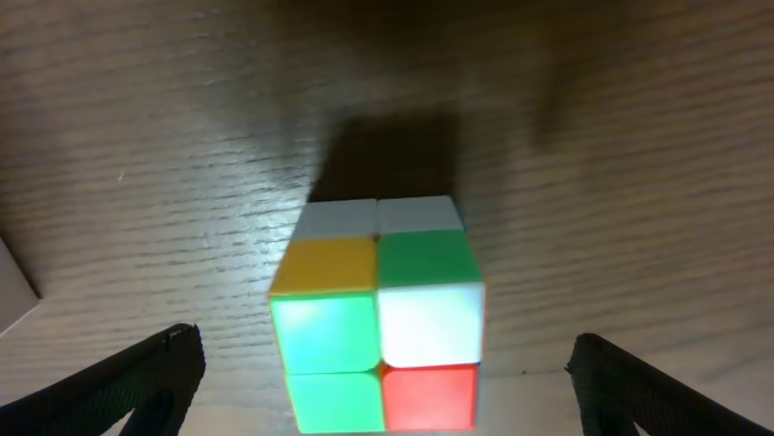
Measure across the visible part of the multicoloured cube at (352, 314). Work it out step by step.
Real size: about 4.9 cm
Edge pixels: (273, 316), (483, 312)
Size in pixels = sqrt((483 - 273)^2 + (316 - 312)^2) = 210 px
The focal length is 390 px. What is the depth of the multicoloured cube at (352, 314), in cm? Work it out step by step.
Depth = focal length * real size / size in pixels = 390 * 4.9 / 210 = 9.1 cm
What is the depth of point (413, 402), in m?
0.103
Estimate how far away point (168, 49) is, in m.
0.112
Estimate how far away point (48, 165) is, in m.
0.127
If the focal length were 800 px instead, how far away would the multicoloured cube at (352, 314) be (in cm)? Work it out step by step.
Depth = focal length * real size / size in pixels = 800 * 4.9 / 210 = 18.7 cm
